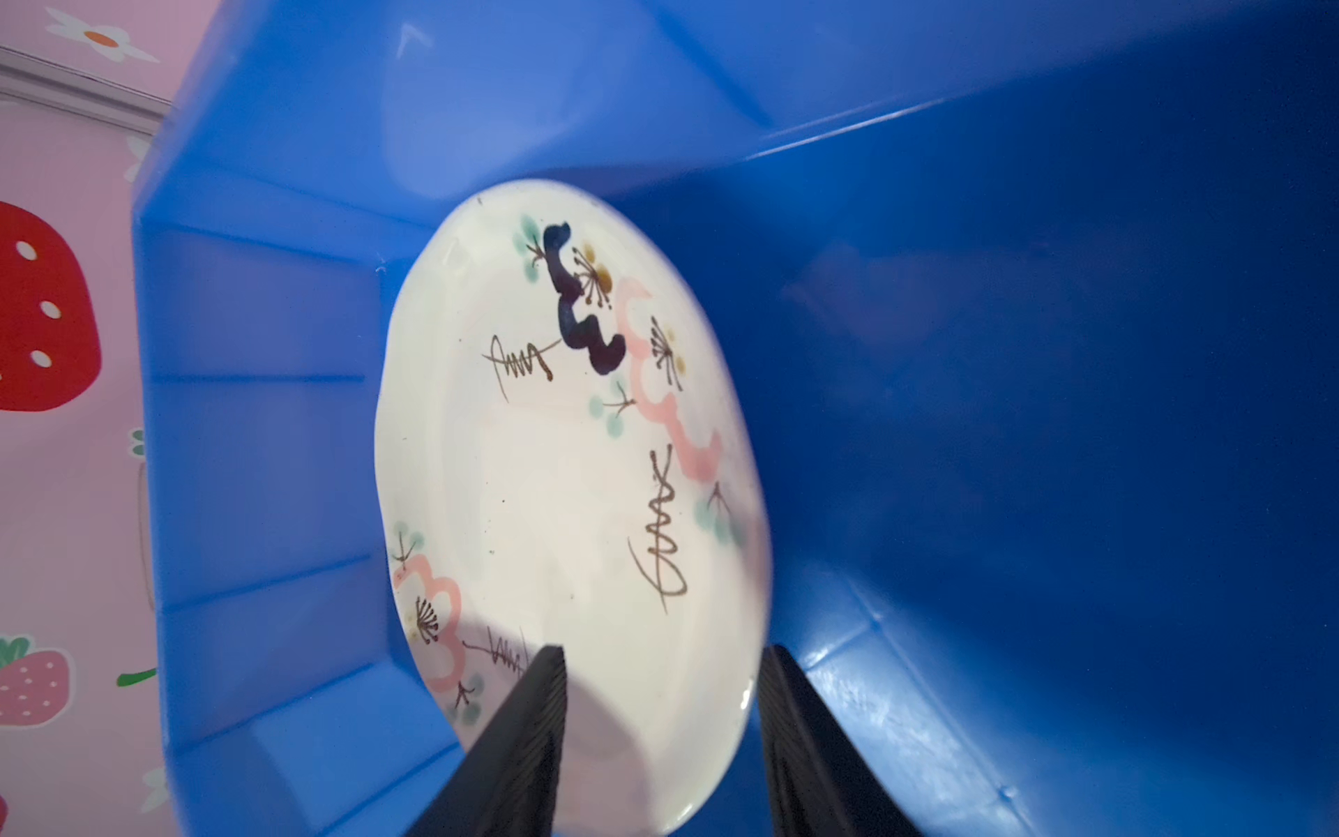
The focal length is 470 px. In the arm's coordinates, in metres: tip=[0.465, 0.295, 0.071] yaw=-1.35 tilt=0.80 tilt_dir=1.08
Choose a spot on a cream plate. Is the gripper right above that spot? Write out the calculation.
Cream plate: at (574, 515)
Going straight down, the gripper lands at: (720, 630)
Error right in the image ≈ -0.062 m
Error up in the image ≈ 0.017 m
Image right, in the arm's axes = (cos(yaw), sin(yaw)) = (cos(-1.35), sin(-1.35)) = (0.219, -0.976)
Image up, in the arm's axes = (-sin(yaw), cos(yaw)) = (0.976, 0.219)
Move = error right × image right + error up × image up = -0.062 × (0.219, -0.976) + 0.017 × (0.976, 0.219) = (0.003, 0.064) m
Target = tip + move = (0.465, 0.295) + (0.003, 0.064) = (0.468, 0.359) m
Length of the move = √(0.003² + 0.064²) = 0.064 m
Lined up (within 0.02 m)? 0.064 ≥ 0.02, so no
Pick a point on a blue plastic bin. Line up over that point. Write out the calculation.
Blue plastic bin: at (992, 216)
Going straight down, the gripper lands at: (720, 630)
Error right in the image ≈ 0.055 m
Error up in the image ≈ 0.086 m
Image right, in the arm's axes = (cos(yaw), sin(yaw)) = (cos(-1.35), sin(-1.35)) = (0.219, -0.976)
Image up, in the arm's axes = (-sin(yaw), cos(yaw)) = (0.976, 0.219)
Move = error right × image right + error up × image up = 0.055 × (0.219, -0.976) + 0.086 × (0.976, 0.219) = (0.096, -0.035) m
Target = tip + move = (0.465, 0.295) + (0.096, -0.035) = (0.561, 0.260) m
Length of the move = √(0.096² + (-0.035)²) = 0.102 m
Lined up to begin with (within 0.02 m)? 0.102 ≥ 0.02, so no
